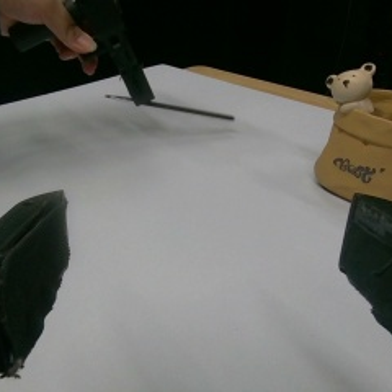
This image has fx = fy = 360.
### What's the distance to point (106, 260) from the camera position, in cm? Tell me briefly.
25.8 centimetres.

### What depth does the camera see the stick located at (198, 112) at, in cm? Tell me briefly.
Maybe 48.2 centimetres.

### If you measured straight from point (337, 307) to the stick located at (198, 112) with a ruler, what would you get, in cm? Tell me briefly.
That's roughly 32.9 centimetres.

### For point (337, 307) and point (283, 82), whose distance to the camera is larger? Tell me briefly.
Point (283, 82), I'd say.

### What's the distance to point (136, 211) from the camera position, in cm? Tell me briefly.
I'd say 30.6 centimetres.

### Which of point (28, 75) and point (286, 322) is at the front, depth-wise? Tell me briefly.
Point (286, 322) is closer.

